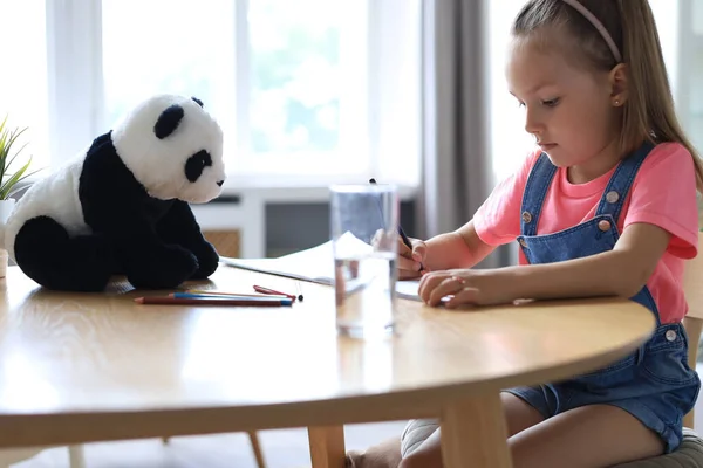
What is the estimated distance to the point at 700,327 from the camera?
4.02ft

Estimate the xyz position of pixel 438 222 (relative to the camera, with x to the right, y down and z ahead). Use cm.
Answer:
(30, -4, 292)

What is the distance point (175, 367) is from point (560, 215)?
2.28 feet

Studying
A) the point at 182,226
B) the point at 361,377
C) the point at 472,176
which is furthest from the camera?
the point at 472,176

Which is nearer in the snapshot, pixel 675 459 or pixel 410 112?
pixel 675 459

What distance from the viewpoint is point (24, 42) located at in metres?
2.99

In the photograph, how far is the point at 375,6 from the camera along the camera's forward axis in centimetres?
328

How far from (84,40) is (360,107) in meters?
1.05

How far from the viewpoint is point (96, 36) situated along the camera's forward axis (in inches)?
119

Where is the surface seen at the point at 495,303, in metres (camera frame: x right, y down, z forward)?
(0.15, 0.07, 0.88)

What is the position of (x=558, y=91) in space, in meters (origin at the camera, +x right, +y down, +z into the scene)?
(0.26, -0.18, 1.09)

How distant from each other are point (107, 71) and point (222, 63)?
1.41 feet

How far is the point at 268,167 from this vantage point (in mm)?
3316

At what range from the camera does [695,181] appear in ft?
3.47

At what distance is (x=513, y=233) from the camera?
4.22ft

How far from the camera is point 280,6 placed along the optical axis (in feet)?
10.7

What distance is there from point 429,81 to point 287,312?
215cm

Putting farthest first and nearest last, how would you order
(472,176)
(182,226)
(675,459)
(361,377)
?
(472,176)
(182,226)
(675,459)
(361,377)

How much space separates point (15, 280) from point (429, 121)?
1979mm

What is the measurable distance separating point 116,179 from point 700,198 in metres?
0.84

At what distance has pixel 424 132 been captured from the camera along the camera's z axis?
298 cm

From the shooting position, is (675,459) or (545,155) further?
(545,155)

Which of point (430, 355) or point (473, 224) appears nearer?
point (430, 355)
